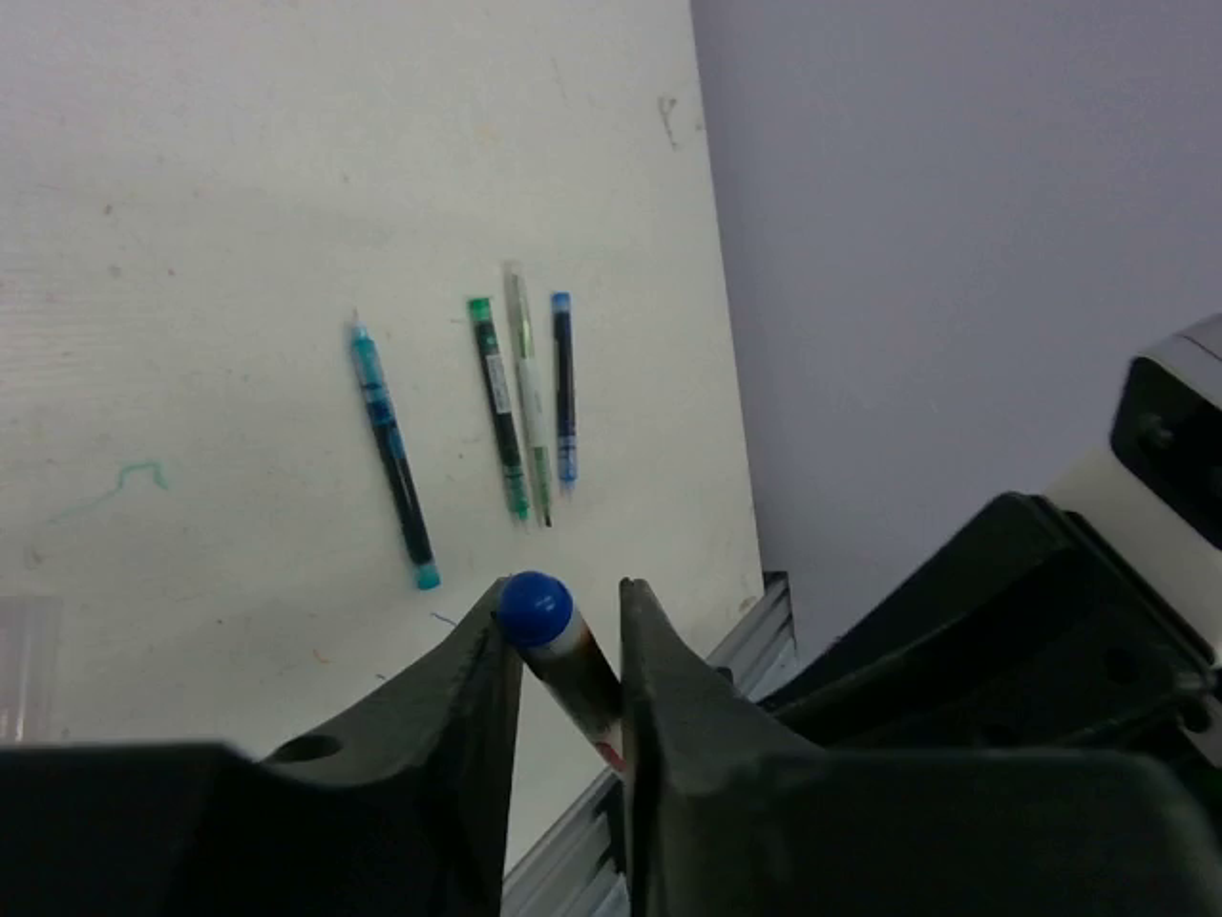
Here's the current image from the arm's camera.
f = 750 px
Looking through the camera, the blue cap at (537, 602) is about 5 inches away.
